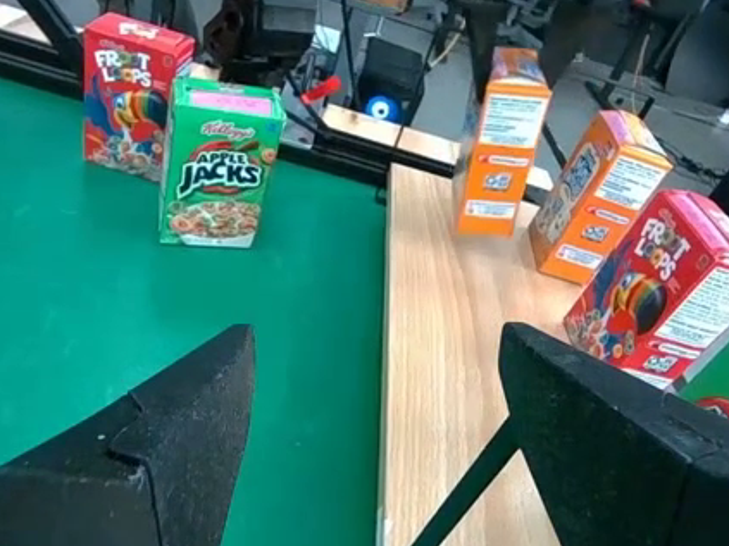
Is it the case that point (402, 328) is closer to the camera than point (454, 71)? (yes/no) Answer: Yes.
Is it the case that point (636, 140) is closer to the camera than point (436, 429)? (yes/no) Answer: No.
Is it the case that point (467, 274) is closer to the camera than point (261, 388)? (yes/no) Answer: No.
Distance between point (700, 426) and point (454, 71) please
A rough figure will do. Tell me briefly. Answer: Looks like 389cm.
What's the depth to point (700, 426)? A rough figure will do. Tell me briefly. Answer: It's roughly 7cm from the lens.
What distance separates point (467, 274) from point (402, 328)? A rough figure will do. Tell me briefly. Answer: About 10cm.
